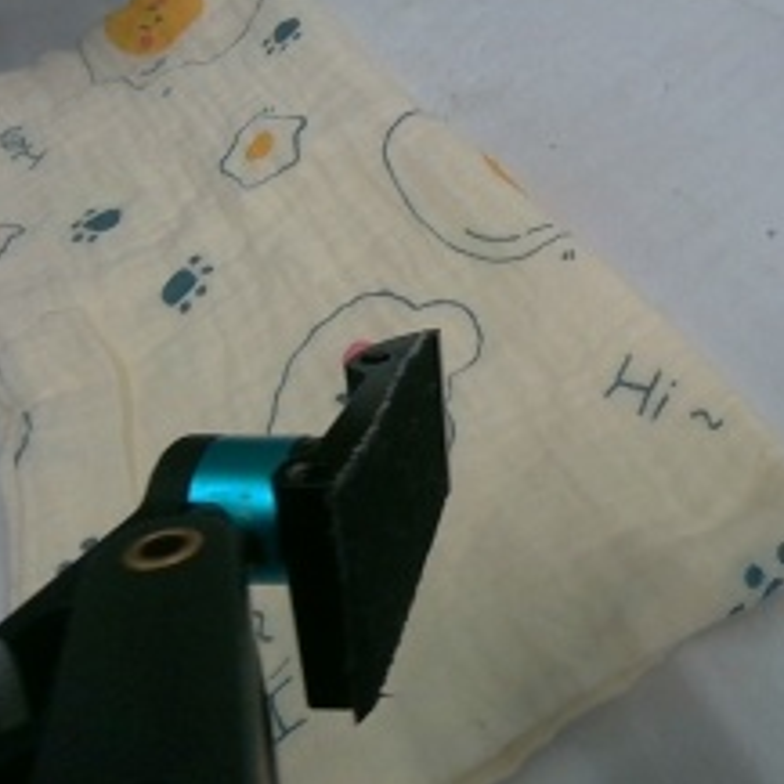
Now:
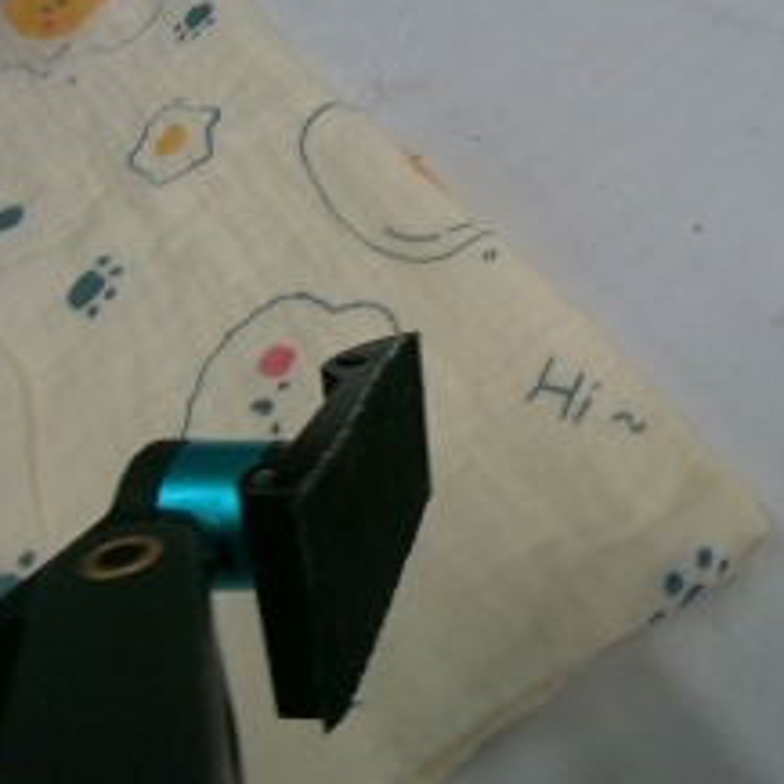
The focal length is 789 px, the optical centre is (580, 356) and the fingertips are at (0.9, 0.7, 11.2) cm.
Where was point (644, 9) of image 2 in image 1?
[716, 21]
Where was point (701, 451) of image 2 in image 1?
[779, 449]
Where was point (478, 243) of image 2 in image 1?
[557, 244]
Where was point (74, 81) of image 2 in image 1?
[168, 92]
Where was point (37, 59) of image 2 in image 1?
[135, 73]
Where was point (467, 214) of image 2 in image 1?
[546, 217]
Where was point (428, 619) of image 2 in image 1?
[508, 604]
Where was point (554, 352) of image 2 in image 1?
[631, 350]
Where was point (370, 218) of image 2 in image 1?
[451, 220]
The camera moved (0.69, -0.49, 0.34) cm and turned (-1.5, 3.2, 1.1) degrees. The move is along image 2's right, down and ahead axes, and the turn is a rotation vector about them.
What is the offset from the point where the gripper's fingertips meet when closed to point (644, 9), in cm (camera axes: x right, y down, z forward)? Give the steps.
In image 1: (716, 21)
Lens distortion: small
With the camera's turn undone = (716, 21) rotated by (1.5, -3.2, -1.1) degrees = (666, -3)
Parallax in x = 666 - 644 = 22 px
Pixels from centre = 666 - 580 = 86 px
Depth = (focal length · move right - pixels from centre · move ahead) / parallax = (789 · 0.69 - 86 · 0.34) / 22 = (544.41 - 29.24) / 22 = 515.17 / 22 = 23.4 cm
Right of the camera = (x - centre x) · depth / focal length = (644 - 580) · 23.4 / 789 = 1.9 cm
Down from the camera = (y - centre y) · depth / focal length = (9 - 356) · 23.4 / 789 = -10.3 cm
Offset = (right, down, depth) - fingertips = (1.9, -10.3, 23.4) - (0.9, 0.7, 11.2) = (1.0, -11.0, 12.2) cm
Between the fingers? no
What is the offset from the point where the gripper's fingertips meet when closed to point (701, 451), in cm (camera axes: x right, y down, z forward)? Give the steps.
In image 1: (779, 449)
Lens distortion: small
With the camera's turn undone = (779, 449) rotated by (1.5, -3.2, -1.1) degrees = (734, 424)
Parallax in x = 734 - 701 = 33 px
Pixels from centre = 734 - 580 = 154 px
Depth = (focal length · move right - pixels from centre · move ahead) / parallax = (789 · 0.69 - 154 · 0.34) / 33 = (544.41 - 52.36) / 33 = 492.05 / 33 = 14.9 cm
Right of the camera = (x - centre x) · depth / focal length = (701 - 580) · 14.9 / 789 = 2.3 cm
Down from the camera = (y - centre y) · depth / focal length = (451 - 356) · 14.9 / 789 = 1.8 cm
Offset = (right, down, depth) - fingertips = (2.3, 1.8, 14.9) - (0.9, 0.7, 11.2) = (1.4, 1.1, 3.7) cm
Between the fingers? no
